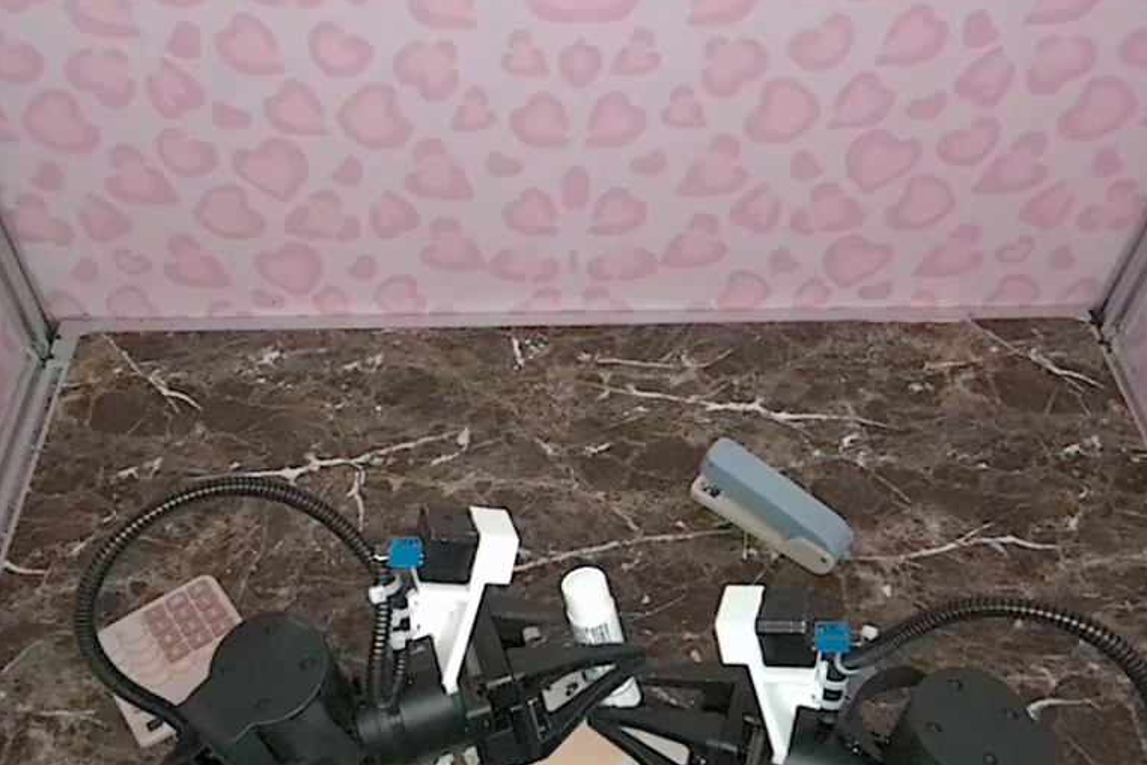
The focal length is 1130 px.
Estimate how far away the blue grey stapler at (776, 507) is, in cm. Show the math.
Real size ≈ 15.0 cm
Edges: (703, 463), (848, 551)
Size in pixels = √((848 - 703)² + (551 - 463)²) = 170 px
Distance from the camera = focal length · real size / size in pixels = 1130 · 15.0 / 170 = 99.7 cm
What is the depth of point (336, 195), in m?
1.147
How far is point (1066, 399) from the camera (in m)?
1.161
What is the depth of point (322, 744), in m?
0.551
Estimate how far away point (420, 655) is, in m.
0.588
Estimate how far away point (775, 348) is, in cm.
121.0
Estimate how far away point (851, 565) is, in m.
1.034
